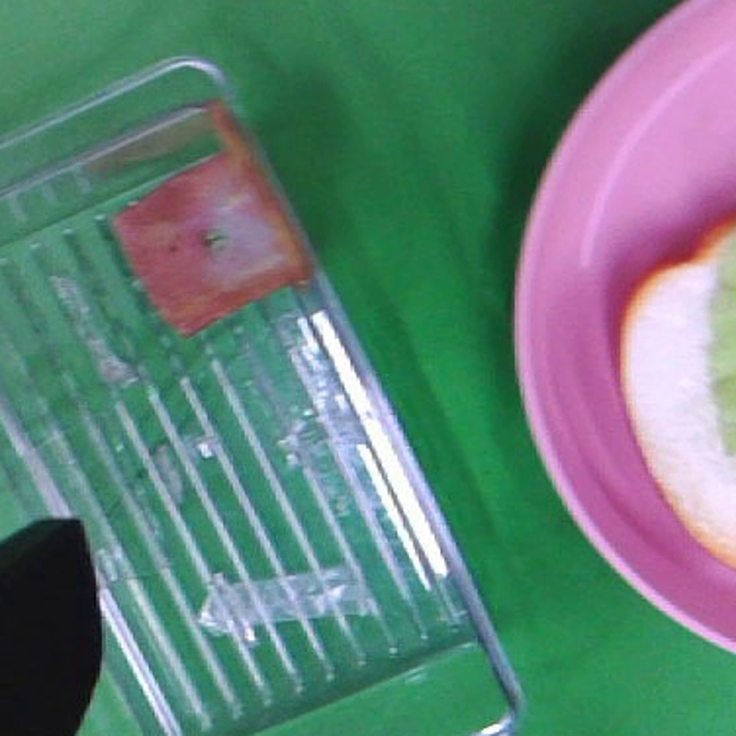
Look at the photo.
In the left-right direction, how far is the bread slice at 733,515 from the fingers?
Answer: right: 7.6cm
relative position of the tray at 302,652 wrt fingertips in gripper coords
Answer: left: 5.5cm, then down: 13.6cm, then forward: 15.4cm
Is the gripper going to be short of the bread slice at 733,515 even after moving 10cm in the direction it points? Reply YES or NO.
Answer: YES
